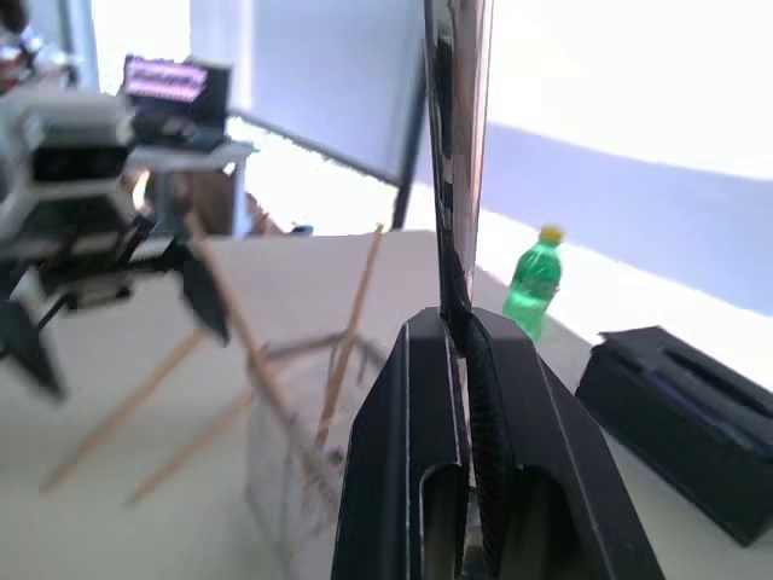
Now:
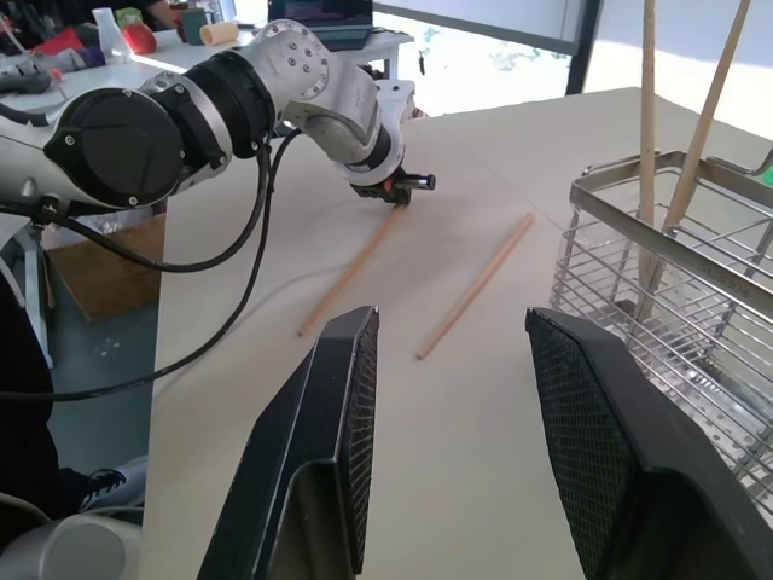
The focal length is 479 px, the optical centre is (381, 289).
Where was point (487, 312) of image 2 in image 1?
[237, 455]
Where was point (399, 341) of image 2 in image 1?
[136, 488]
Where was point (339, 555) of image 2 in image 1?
on the gripper
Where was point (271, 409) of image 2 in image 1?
on the gripper
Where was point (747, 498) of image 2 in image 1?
on the gripper
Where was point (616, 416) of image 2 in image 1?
on the gripper
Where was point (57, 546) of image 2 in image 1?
out of view
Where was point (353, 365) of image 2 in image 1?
on the gripper
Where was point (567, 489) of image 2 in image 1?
on the gripper
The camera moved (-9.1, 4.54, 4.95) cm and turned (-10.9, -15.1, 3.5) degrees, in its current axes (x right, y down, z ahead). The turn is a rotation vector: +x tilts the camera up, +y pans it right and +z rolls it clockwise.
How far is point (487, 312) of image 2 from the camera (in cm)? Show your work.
In image 1: (237, 455)
Lens distortion: small
With the camera's turn undone = (237, 455) rotated by (10.9, 15.1, -3.5) degrees = (378, 357)
Disparity in x = 378 − 487 = -109 px
Pixels from centre = 378 − 381 = -3 px
Depth = (focal length × move right − pixels from centre × move ahead) ÷ disparity = (479 × (-9.1) − (-3) × 4.95) ÷ (-109) = (-4358.9 − (-14.85)) ÷ (-109) = -4344.05 ÷ (-109) = 39.9 cm
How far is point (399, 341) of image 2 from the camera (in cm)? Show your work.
In image 1: (136, 488)
Lens distortion: small
With the camera's turn undone = (136, 488) rotated by (10.9, 15.1, -3.5) degrees = (296, 384)
Disparity in x = 296 − 399 = -103 px
Pixels from centre = 296 − 381 = -85 px
Depth = (focal length × move right − pixels from centre × move ahead) ÷ disparity = (479 × (-9.1) − (-85) × 4.95) ÷ (-103) = (-4358.9 − (-420.75)) ÷ (-103) = -3938.15 ÷ (-103) = 38.2 cm
